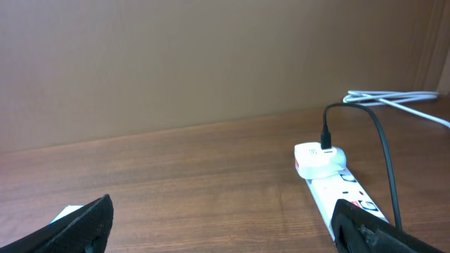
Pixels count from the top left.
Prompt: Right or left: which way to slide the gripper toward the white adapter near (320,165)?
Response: Right for the white adapter near (320,165).

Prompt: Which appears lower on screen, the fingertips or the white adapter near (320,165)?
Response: In the camera image, the fingertips appear lower than the white adapter near (320,165).

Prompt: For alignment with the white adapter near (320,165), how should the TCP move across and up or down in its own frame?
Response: Move the gripper 137 millimetres right and 113 millimetres down.

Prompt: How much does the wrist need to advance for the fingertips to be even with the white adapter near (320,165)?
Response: About 198 millimetres along the axis.

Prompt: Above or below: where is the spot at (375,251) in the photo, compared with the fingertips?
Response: The spot at (375,251) appears below the fingertips in the photo.

